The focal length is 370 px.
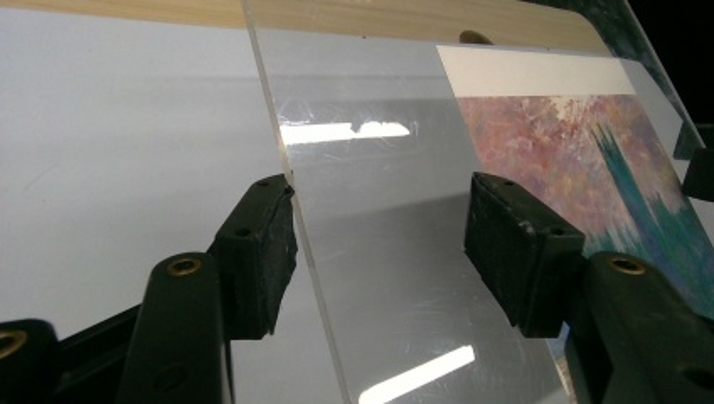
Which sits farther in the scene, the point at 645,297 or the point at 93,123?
the point at 93,123

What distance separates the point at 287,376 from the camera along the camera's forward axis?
5.99 inches

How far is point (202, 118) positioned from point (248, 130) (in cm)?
2.3

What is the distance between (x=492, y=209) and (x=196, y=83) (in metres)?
0.168

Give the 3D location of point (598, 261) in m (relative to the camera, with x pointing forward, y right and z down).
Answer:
(0.070, 0.047, 0.012)

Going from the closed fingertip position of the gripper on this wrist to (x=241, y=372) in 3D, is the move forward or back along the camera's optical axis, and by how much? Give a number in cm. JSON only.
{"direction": "forward", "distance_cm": 3.8}

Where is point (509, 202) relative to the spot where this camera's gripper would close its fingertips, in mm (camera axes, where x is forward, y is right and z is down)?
(-22, 31, 5)

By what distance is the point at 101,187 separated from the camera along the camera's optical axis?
0.153m

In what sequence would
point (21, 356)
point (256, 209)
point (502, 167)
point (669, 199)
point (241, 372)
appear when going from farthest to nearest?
point (669, 199), point (241, 372), point (502, 167), point (256, 209), point (21, 356)

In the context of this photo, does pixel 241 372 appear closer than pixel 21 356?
No

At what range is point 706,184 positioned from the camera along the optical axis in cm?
16.7

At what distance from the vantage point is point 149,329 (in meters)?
0.057

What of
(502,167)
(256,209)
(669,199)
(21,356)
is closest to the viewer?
(21,356)

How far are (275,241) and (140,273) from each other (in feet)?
0.306

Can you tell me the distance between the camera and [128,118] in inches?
6.67

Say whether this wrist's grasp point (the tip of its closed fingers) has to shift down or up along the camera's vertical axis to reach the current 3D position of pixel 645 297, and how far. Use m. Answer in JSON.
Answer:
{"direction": "down", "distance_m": 0.021}

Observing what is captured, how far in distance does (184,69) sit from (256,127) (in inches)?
1.90

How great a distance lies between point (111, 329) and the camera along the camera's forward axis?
65 millimetres

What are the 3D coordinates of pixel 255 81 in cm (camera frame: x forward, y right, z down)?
(20.7, -5.8, -6.9)

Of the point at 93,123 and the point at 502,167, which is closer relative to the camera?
the point at 502,167

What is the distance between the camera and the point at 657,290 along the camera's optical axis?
63 mm

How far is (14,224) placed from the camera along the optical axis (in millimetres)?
136

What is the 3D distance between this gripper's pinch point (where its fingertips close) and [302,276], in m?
0.081

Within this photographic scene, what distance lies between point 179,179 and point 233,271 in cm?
11.2

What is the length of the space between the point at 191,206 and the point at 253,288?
0.105 meters

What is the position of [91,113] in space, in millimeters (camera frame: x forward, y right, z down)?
(163, -120, -40)

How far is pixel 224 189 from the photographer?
174 mm
